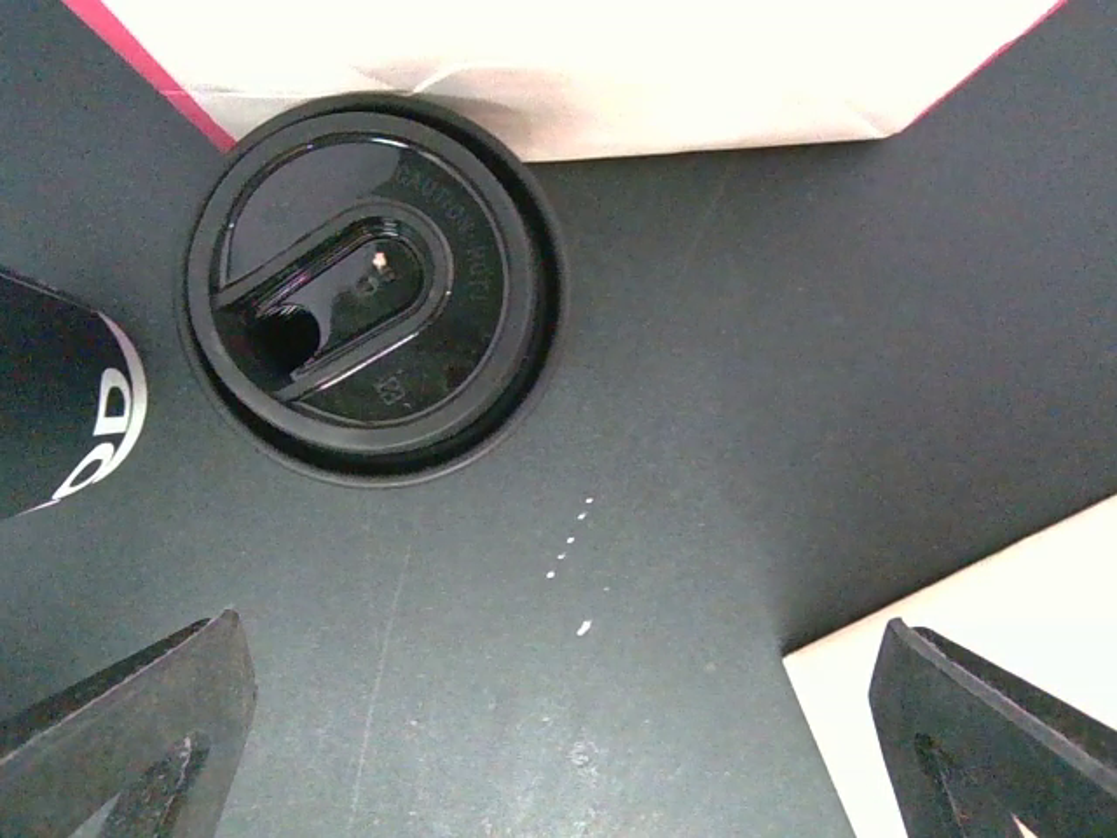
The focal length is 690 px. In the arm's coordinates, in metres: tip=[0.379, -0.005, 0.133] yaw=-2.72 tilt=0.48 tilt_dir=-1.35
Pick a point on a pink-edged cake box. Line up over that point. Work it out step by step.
Pink-edged cake box: pixel (611, 70)
Spot straight below the gripper: (527, 535)
Error right in the image: about 0.017 m
Error up in the image: about 0.118 m
Image right, in the arm's axes = (cos(yaw), sin(yaw)) = (cos(-2.72), sin(-2.72)) = (-0.912, -0.409)
Image up, in the arm's axes = (-sin(yaw), cos(yaw)) = (0.409, -0.912)
Move = error right * image right + error up * image up = 0.017 * (-0.912, -0.409) + 0.118 * (0.409, -0.912) = (0.033, -0.115) m
Target = tip + move = (0.379, -0.005) + (0.033, -0.115) = (0.412, -0.120) m
Length of the move = sqrt(0.033^2 + (-0.115)^2) = 0.120 m
Lined up before moving (within 0.02 m)? 0.120 >= 0.02, so no
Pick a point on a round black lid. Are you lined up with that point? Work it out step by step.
Round black lid: pixel (372, 288)
Spot straight below the gripper: (527, 535)
Error right in the image: about -0.037 m
Error up in the image: about 0.062 m
Image right, in the arm's axes = (cos(yaw), sin(yaw)) = (cos(-2.72), sin(-2.72)) = (-0.912, -0.409)
Image up, in the arm's axes = (-sin(yaw), cos(yaw)) = (0.409, -0.912)
Move = error right * image right + error up * image up = -0.037 * (-0.912, -0.409) + 0.062 * (0.409, -0.912) = (0.059, -0.041) m
Target = tip + move = (0.379, -0.005) + (0.059, -0.041) = (0.438, -0.046) m
Length of the move = sqrt(0.059^2 + (-0.041)^2) = 0.072 m
Lined up (within 0.02 m)? 0.072 >= 0.02, so no
